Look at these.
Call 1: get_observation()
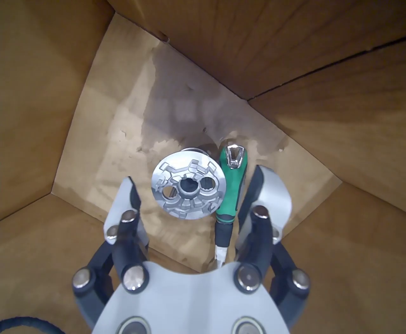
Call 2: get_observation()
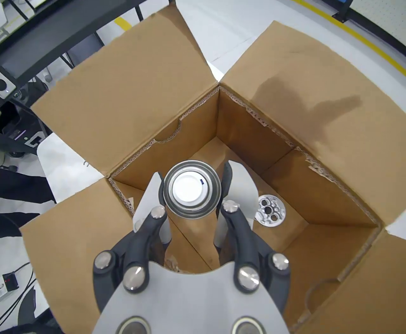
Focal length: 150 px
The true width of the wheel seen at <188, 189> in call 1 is 55 millimeters.
